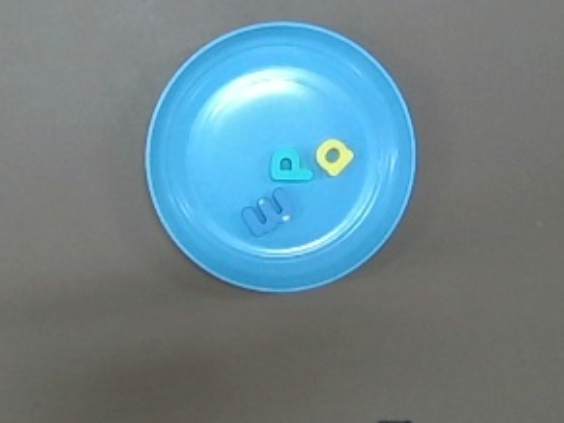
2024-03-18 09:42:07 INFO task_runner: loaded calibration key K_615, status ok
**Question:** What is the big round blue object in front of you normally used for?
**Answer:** It is normally used for holding or serving food.

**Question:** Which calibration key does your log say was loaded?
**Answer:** K_615

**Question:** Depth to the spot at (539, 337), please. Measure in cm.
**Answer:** 61.6 centimeters.

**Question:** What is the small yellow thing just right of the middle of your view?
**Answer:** It is a small yellow piece shaped like a letter.

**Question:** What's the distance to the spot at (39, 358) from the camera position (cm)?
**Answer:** 56.6 centimeters.

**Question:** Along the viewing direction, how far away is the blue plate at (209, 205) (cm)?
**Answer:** 56.0 centimeters.

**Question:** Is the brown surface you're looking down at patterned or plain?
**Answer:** Plain, no clear pattern

